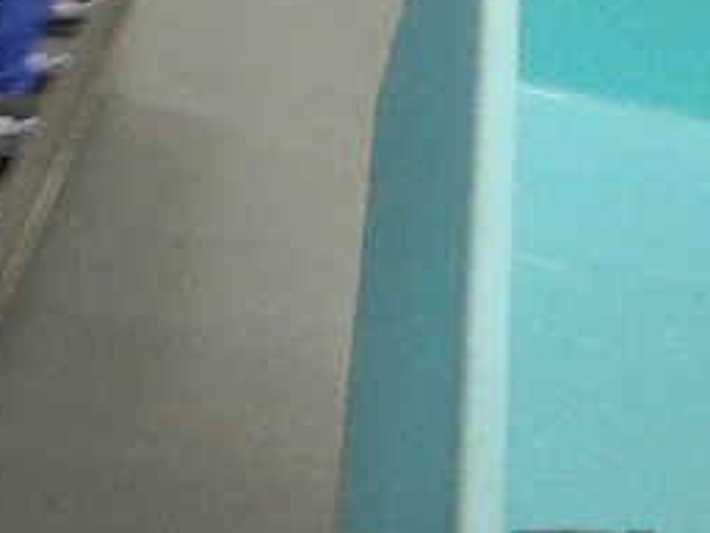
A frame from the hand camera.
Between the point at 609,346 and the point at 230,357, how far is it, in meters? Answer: About 1.350 meters, straight-line.
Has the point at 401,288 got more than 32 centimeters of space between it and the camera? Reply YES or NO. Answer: NO
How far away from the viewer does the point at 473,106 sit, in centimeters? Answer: Maybe 15.3 centimeters.
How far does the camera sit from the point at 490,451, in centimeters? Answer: The depth is 12.0 centimeters.
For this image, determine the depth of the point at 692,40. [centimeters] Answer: It's 25.7 centimeters away.
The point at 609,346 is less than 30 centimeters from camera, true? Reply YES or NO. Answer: YES
